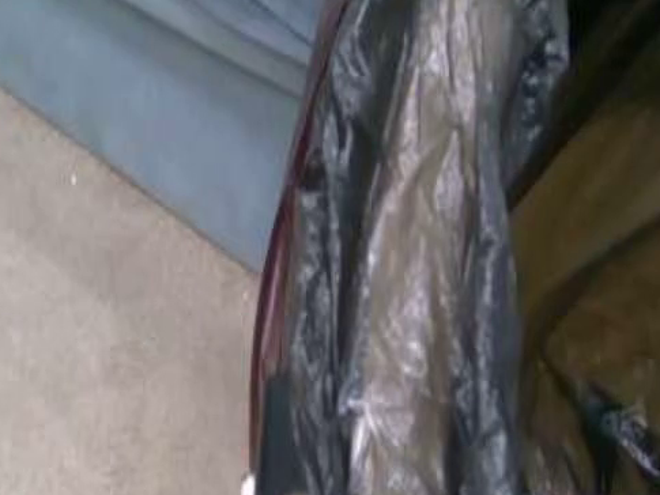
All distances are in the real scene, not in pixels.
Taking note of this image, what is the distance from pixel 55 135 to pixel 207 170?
233mm

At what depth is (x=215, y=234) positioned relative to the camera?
0.655 meters

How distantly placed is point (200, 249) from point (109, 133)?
0.137m

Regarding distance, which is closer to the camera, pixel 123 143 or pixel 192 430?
pixel 192 430

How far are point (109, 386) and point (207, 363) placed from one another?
83mm

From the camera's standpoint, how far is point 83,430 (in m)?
0.510

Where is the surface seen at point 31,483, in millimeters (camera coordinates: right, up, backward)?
(-221, -131, -474)

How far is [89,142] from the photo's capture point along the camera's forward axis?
2.375 ft

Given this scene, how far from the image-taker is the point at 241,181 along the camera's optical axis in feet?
1.962

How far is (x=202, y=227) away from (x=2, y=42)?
0.960 ft

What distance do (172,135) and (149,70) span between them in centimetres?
4.9

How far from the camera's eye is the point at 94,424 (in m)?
0.515

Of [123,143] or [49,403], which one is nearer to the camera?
[49,403]

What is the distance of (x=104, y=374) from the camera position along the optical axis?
0.548 metres

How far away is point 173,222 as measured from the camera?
2.244 feet

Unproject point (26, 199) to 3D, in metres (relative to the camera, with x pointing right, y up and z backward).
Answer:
(-0.307, 0.036, -0.669)

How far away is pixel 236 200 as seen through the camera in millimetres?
616

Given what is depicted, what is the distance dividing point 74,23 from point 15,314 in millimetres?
219

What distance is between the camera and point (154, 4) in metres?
0.546

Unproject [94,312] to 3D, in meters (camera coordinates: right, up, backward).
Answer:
(-0.211, -0.044, -0.589)
